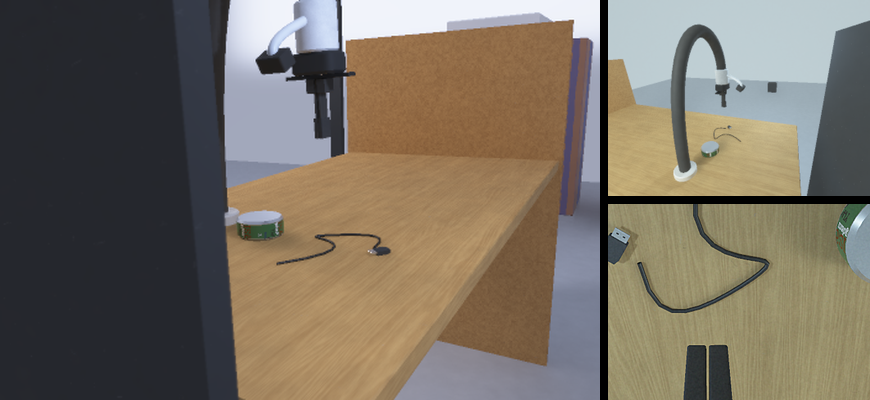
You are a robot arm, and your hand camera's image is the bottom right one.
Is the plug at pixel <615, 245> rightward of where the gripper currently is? no
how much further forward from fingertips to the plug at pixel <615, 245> That'd be 176 millimetres.
